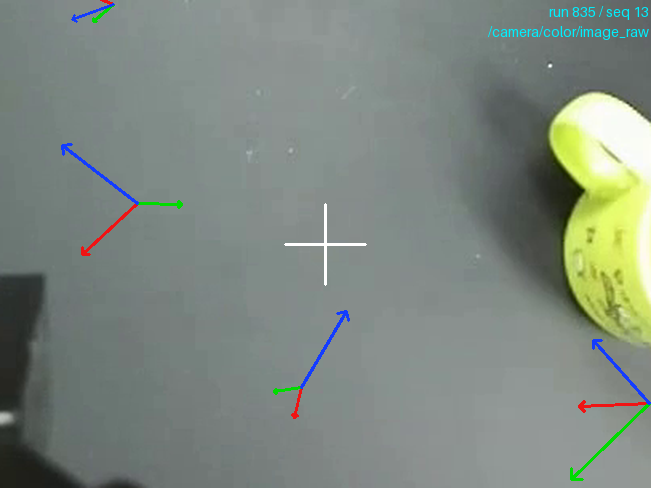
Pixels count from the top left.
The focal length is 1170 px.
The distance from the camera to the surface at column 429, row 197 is 53.3 cm.
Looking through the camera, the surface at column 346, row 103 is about 53.0 cm away.
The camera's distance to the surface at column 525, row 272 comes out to 53.7 cm.
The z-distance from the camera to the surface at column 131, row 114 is 52.1 cm.
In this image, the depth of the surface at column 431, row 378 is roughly 53.3 cm.
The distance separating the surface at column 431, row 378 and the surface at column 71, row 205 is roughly 17.7 cm.
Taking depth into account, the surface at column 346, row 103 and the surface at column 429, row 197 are 5.6 cm apart.
